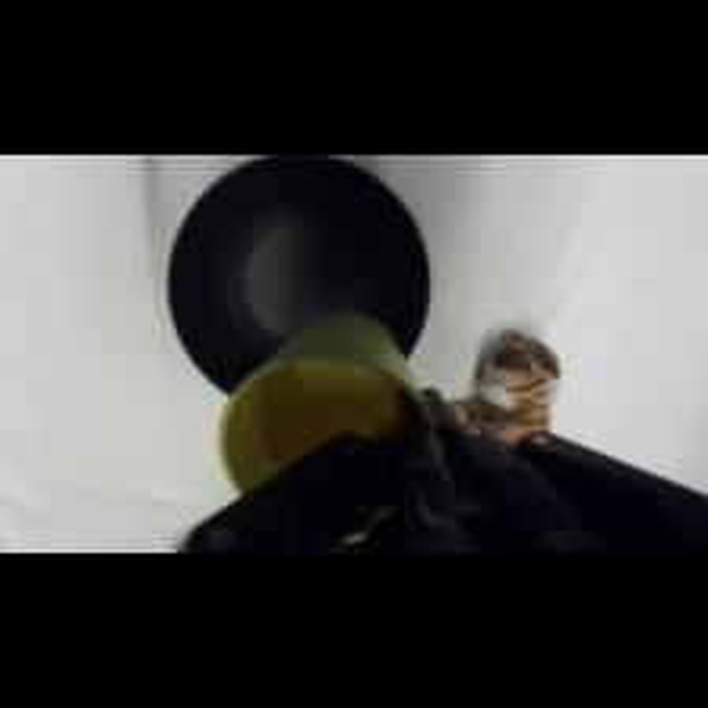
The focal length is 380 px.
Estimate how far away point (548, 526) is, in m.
0.075
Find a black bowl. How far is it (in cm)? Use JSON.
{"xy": [292, 270], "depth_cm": 30.9}
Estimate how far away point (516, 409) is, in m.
0.311
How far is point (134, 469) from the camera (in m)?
0.346
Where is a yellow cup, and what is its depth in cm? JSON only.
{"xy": [317, 409], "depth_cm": 20.2}
